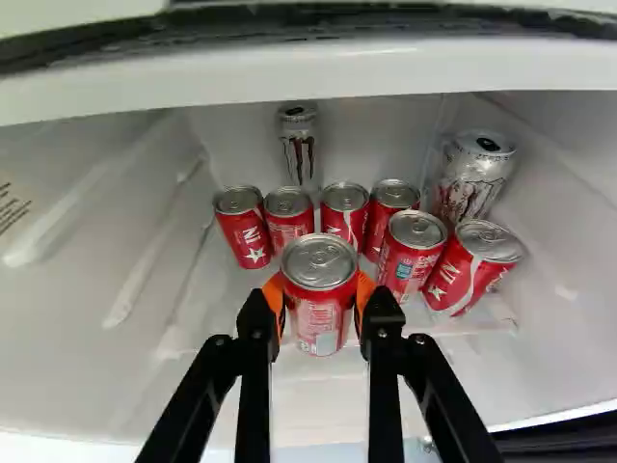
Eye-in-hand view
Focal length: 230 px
### Please tell me the depth of the surface at (416,138) as seen from the camera.
383 mm

### Please tell me the depth of the surface at (176,214) as seen from the camera.
287 mm

### Please tell me the depth of the surface at (121,271) as seen from the camera.
202 mm

### Please tell me the depth of the red can at (320,262) as seen from the camera.
158 mm

